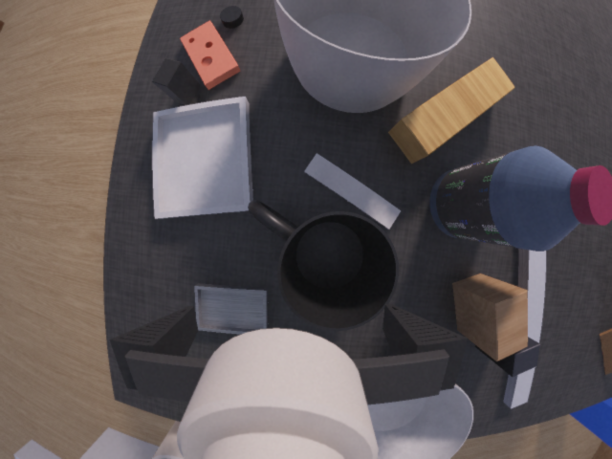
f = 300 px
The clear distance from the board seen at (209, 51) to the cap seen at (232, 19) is 0.010 meters.
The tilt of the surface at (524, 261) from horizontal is 88 degrees.
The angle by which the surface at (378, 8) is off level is 82 degrees.
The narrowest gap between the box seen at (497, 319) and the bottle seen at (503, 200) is 0.040 meters.
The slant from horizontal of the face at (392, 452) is 64 degrees.
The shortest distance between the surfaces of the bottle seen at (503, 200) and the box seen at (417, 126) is 0.026 meters.
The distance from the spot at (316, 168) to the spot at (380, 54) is 0.131 meters.
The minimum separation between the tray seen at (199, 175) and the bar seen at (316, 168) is 0.047 meters.
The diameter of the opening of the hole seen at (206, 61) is 0.012 meters.
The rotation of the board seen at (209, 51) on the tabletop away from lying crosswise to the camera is 60 degrees.
